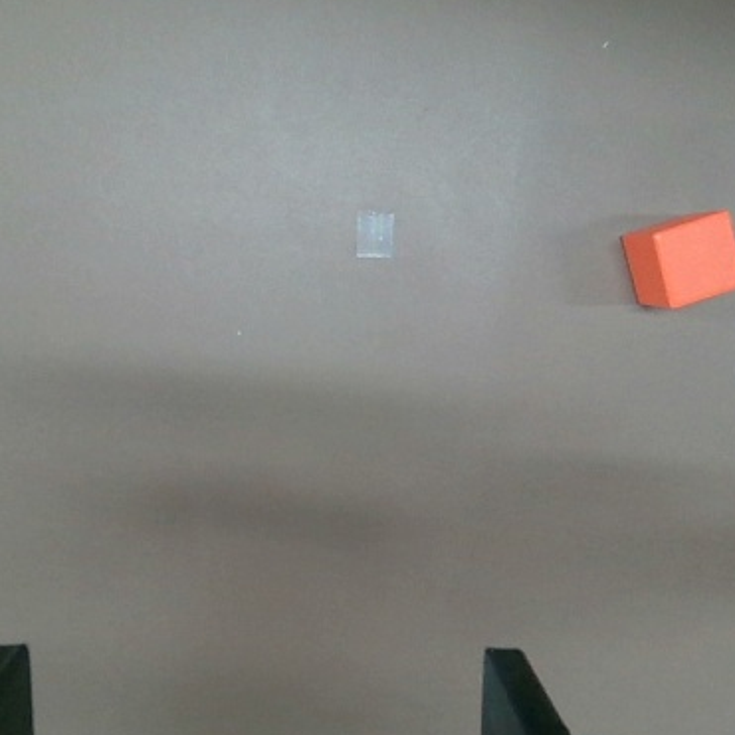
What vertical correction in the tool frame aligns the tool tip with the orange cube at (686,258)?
up: 10.7 centimetres
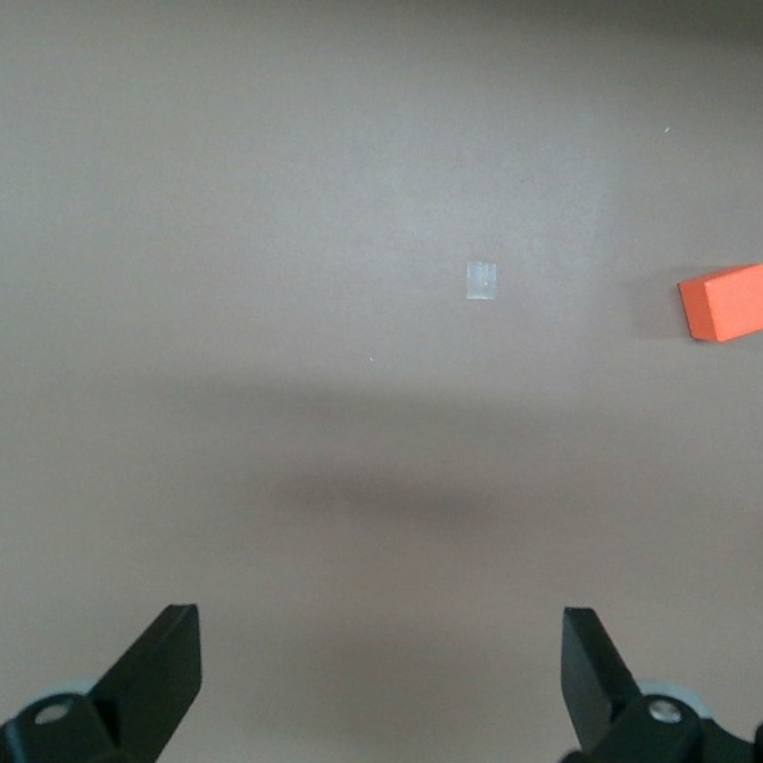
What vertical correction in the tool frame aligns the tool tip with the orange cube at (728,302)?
up: 10.1 centimetres
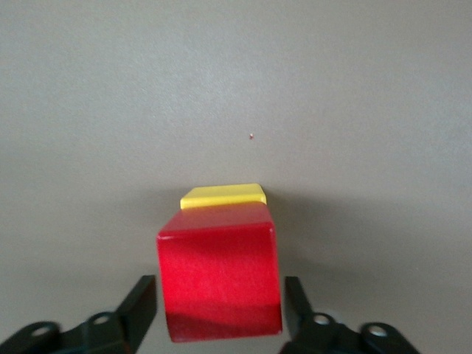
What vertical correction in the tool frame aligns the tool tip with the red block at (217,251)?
up: 3.6 centimetres
